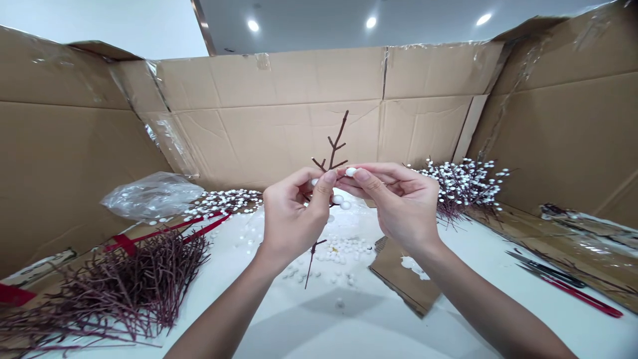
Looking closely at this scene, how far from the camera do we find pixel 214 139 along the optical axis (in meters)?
0.589

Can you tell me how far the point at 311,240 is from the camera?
0.133 m

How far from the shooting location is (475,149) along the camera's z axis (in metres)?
0.610

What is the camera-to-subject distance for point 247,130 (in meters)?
0.576

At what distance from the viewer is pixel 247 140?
595 mm

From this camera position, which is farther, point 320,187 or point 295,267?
point 295,267

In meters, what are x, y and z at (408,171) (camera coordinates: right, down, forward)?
(0.077, -0.007, 0.148)

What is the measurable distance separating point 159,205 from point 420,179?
680 mm

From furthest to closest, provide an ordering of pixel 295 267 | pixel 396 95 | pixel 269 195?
pixel 396 95
pixel 295 267
pixel 269 195

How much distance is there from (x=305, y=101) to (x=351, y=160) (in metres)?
0.319

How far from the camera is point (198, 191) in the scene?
1.836 ft

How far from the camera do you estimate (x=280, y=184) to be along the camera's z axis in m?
0.134

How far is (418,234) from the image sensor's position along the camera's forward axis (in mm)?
135

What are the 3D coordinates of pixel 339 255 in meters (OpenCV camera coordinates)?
(0.032, 0.231, 0.356)

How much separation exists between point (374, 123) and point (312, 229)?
57.9 centimetres

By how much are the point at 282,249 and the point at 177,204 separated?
1.986ft

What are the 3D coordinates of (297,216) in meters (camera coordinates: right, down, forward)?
(-0.022, 0.042, 0.131)

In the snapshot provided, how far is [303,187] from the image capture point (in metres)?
0.171

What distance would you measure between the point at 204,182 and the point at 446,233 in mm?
891

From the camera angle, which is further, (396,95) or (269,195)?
(396,95)

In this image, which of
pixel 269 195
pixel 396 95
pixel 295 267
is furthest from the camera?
pixel 396 95

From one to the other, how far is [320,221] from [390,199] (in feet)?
0.212
